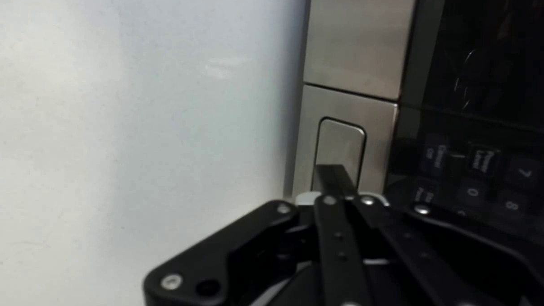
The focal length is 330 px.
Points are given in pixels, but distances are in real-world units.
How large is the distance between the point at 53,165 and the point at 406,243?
0.143 meters

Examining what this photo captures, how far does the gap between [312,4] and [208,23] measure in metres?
0.062

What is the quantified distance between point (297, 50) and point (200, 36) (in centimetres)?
7.8

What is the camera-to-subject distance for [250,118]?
0.216 meters

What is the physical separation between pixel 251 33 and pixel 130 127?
8.9cm

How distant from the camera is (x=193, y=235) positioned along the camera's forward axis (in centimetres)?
21.1

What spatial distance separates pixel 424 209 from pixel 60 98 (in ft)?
0.493

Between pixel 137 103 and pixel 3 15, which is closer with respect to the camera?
pixel 3 15

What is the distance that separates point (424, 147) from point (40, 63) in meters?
0.173

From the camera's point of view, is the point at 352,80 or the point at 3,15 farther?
the point at 352,80

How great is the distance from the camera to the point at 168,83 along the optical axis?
0.169 meters

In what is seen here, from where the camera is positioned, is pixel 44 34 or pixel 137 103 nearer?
pixel 44 34

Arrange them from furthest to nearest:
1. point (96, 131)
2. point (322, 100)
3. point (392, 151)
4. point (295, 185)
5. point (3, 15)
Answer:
point (295, 185), point (322, 100), point (392, 151), point (96, 131), point (3, 15)

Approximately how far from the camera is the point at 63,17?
129 mm

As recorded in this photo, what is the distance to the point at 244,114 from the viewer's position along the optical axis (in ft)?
0.696

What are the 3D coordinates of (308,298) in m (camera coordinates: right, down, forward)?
(0.009, 0.036, 0.083)

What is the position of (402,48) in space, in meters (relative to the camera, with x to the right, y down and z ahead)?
(0.063, -0.051, 0.161)

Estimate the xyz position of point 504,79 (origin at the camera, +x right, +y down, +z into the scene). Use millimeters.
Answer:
(95, -30, 137)

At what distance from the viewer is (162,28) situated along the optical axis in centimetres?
15.8

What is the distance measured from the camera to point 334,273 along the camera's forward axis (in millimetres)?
81

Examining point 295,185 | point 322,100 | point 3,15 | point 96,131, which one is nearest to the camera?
point 3,15

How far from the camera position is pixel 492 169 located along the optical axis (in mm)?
147

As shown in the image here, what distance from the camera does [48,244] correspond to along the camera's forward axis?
0.150 meters
